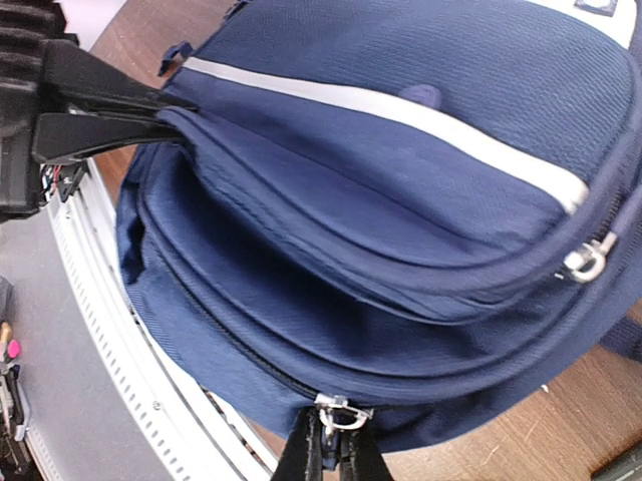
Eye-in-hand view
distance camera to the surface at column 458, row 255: 3 inches
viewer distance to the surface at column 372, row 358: 3 inches
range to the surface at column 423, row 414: 4 inches
